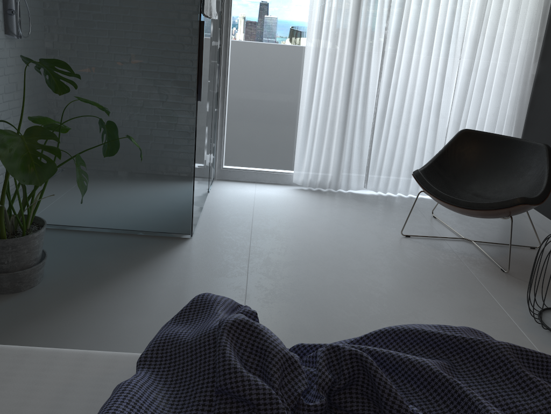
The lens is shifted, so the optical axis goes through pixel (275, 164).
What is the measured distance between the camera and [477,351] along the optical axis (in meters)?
0.99

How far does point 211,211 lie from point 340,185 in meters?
1.23

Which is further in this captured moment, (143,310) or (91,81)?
(91,81)

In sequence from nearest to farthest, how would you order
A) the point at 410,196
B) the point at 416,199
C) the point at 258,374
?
1. the point at 258,374
2. the point at 416,199
3. the point at 410,196

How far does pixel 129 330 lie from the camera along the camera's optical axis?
1980mm

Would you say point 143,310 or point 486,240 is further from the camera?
point 486,240

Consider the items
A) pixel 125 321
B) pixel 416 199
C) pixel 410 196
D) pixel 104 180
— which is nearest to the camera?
pixel 125 321

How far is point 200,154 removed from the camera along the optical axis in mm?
2989

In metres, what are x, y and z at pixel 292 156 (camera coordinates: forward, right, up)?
(4.06, 0.15, 0.07)

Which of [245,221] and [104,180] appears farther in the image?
[245,221]

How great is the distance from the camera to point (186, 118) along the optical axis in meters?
2.70

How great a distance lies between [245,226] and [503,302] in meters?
1.57

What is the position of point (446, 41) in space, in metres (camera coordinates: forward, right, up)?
(3.70, 1.33, 0.95)

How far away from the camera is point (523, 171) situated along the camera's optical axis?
3.15 m

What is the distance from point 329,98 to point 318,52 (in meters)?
0.37

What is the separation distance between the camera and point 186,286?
235 cm

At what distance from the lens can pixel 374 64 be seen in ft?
12.3

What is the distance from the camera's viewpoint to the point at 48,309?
2.07m

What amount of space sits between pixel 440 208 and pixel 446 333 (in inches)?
115

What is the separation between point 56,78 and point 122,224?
39.0 inches

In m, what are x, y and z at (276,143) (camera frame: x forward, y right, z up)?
(4.03, 0.01, 0.18)

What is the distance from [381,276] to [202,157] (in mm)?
1339

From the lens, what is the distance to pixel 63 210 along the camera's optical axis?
2839 mm
